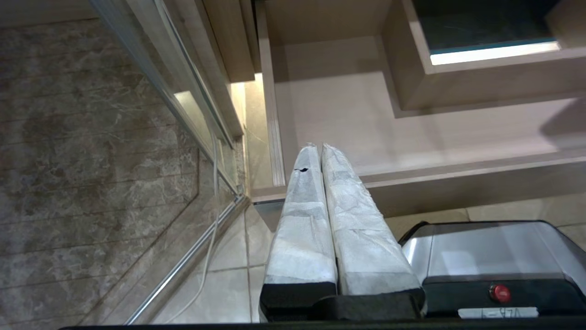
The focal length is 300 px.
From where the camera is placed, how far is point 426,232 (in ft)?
1.72

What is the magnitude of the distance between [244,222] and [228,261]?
0.344ft

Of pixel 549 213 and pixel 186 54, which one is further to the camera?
pixel 549 213

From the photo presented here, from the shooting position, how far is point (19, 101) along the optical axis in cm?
90.0

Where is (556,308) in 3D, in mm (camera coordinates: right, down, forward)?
(441, 225, 477)

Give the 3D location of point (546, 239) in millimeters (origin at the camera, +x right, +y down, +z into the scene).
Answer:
(462, 120, 516)

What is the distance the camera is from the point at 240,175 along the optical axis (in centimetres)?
78.6

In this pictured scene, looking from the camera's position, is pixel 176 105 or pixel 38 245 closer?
pixel 176 105

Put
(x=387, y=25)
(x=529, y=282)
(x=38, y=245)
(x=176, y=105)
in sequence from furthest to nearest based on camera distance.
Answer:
(x=38, y=245), (x=387, y=25), (x=529, y=282), (x=176, y=105)

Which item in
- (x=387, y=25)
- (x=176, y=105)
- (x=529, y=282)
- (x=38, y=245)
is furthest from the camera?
(x=38, y=245)

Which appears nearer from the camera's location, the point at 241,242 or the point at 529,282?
the point at 529,282

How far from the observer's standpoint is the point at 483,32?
68.7 cm

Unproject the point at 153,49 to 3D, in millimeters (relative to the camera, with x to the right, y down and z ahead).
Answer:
(-156, -141, 339)

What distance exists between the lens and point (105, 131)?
0.85 m

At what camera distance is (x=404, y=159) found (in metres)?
0.56

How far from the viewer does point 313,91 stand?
61.2cm

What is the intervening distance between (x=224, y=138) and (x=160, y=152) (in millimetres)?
223

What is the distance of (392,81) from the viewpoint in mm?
612

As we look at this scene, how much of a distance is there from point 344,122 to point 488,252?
13.75 inches

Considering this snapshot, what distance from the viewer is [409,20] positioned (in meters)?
0.51

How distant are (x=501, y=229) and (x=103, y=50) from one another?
1.19m

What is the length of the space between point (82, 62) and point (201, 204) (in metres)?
0.64

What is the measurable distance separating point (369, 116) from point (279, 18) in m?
0.26
